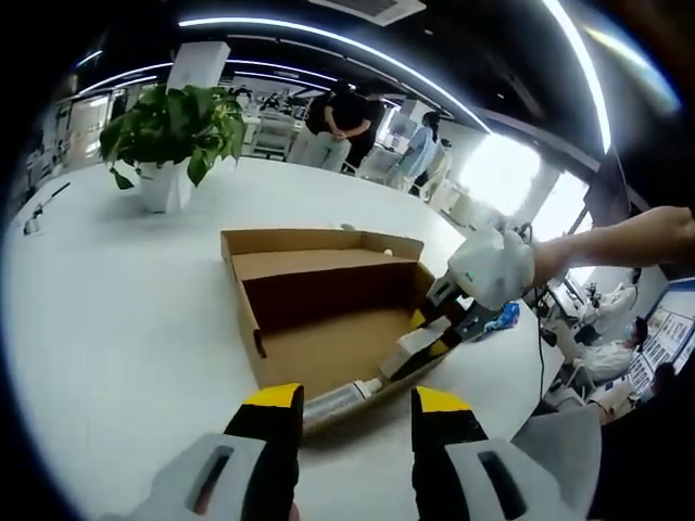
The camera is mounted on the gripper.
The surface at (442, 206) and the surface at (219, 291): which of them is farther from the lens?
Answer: the surface at (442, 206)
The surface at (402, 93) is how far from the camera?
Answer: about 4.128 metres
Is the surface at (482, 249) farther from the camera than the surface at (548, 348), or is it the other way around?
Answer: the surface at (548, 348)
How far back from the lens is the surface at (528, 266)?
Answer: about 0.157 metres
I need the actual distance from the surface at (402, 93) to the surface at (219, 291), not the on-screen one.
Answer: about 6.149 metres
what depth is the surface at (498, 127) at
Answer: about 3.398 metres
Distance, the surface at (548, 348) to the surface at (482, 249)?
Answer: about 0.685 metres
